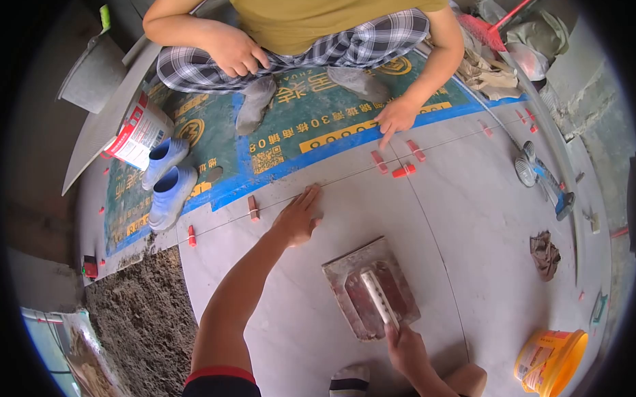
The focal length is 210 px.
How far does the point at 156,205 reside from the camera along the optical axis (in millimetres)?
543

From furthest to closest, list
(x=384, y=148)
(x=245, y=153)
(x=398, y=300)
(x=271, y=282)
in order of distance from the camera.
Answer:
(x=245, y=153) > (x=384, y=148) > (x=271, y=282) > (x=398, y=300)

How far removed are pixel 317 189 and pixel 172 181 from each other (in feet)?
1.570

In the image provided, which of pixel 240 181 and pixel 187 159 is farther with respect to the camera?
pixel 187 159

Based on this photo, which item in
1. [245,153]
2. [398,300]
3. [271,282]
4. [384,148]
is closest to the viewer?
[398,300]

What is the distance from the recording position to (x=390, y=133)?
1.751ft

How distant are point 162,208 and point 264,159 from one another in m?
0.383

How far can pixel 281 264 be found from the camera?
517 mm

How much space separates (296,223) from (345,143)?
0.906ft

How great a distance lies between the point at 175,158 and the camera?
2.085 ft

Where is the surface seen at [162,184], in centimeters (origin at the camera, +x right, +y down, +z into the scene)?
(-54.5, -5.4, 58.5)

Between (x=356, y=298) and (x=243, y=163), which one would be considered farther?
(x=243, y=163)

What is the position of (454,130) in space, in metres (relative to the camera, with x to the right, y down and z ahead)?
(0.434, -0.220, 0.543)

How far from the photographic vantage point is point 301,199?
0.534 m

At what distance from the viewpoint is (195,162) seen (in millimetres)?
665

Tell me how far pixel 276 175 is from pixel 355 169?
0.222m

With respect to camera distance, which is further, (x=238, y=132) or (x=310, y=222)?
(x=238, y=132)

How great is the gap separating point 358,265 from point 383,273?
0.058 metres

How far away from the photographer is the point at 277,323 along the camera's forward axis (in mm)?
474

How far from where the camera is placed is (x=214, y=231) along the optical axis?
575 mm

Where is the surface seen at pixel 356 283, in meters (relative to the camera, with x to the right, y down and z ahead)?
(0.080, 0.178, 0.407)

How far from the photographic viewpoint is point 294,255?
51.9 centimetres

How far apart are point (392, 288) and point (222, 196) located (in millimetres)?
537
